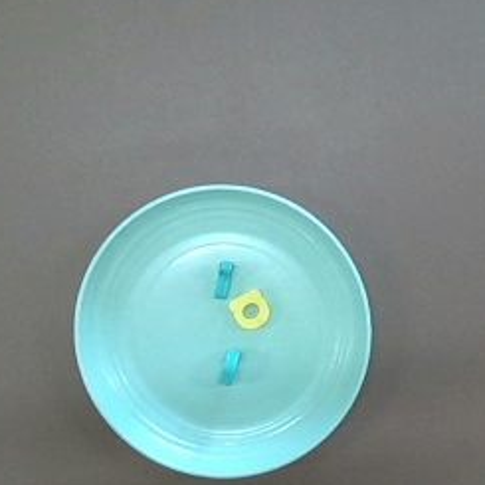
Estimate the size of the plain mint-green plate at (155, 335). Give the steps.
Actual span ≈ 19.7 cm
Opposite edges: (76, 332), (371, 332)
Span in the image = 371 − 76 = 295 px
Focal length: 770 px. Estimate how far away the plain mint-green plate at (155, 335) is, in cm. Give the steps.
Distance = focal length × actual span / span in the image = 770 × 19.7 / 295 = 51.4 cm
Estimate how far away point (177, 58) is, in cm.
51.3
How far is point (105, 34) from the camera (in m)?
0.51
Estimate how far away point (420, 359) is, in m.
0.55
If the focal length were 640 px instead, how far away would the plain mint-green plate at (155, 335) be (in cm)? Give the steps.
Distance = focal length × actual span / span in the image = 640 × 19.7 / 295 = 42.7 cm
